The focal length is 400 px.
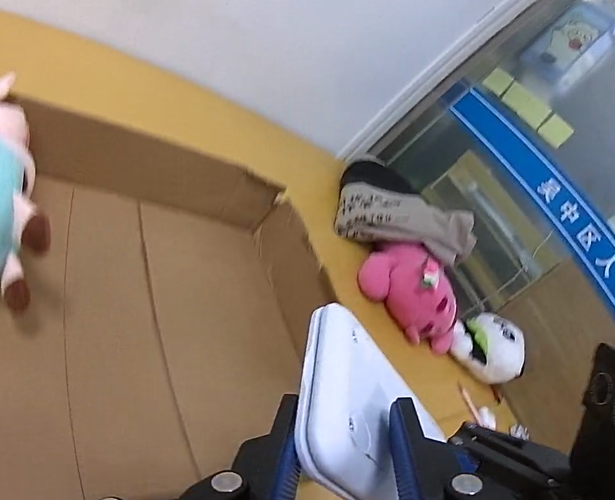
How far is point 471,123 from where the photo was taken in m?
1.025

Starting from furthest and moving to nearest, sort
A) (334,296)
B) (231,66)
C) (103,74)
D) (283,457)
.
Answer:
1. (231,66)
2. (103,74)
3. (334,296)
4. (283,457)

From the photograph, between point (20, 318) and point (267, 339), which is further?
point (267, 339)

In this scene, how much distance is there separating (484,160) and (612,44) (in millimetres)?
551

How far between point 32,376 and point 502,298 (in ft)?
3.094

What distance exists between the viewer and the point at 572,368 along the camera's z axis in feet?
2.349

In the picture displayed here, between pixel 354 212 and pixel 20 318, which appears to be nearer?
pixel 20 318

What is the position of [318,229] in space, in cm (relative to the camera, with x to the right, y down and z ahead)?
(1.9, -3.8, 71.7)

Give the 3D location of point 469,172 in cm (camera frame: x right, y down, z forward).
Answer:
(43.9, -22.2, 101.5)

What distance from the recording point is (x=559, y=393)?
2.373ft

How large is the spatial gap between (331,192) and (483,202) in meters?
0.412

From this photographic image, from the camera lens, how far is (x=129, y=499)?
20.7cm

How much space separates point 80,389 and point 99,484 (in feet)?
0.230

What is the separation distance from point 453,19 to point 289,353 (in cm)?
96.5

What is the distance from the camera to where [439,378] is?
2.111 feet

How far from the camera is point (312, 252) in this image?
464mm

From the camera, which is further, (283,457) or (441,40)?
(441,40)

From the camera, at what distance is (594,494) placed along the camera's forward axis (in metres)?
0.131

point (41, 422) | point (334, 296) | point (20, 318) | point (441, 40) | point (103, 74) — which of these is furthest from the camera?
point (441, 40)

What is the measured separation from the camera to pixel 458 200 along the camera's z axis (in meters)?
1.028

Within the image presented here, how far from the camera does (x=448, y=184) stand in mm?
1059

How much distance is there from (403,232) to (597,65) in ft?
2.540

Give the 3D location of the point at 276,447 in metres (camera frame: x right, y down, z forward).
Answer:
(-0.009, 0.049, 0.090)
